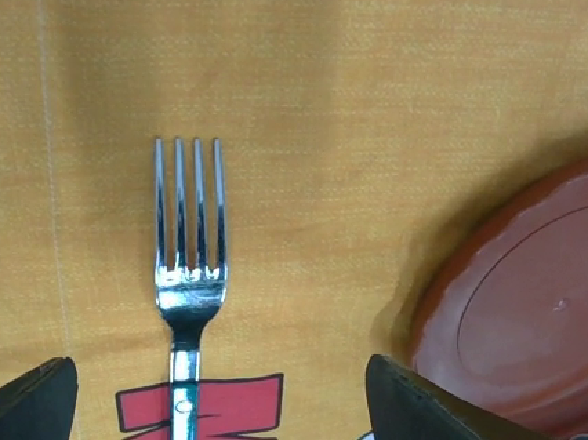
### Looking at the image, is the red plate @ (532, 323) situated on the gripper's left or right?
Right.

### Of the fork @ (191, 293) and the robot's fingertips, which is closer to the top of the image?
The fork @ (191, 293).

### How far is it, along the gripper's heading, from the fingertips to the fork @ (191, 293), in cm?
4.5 centimeters.

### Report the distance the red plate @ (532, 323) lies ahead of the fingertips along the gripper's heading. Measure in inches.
3.0 inches.

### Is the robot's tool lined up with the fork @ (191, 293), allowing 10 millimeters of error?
No.

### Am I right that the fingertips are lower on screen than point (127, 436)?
No.

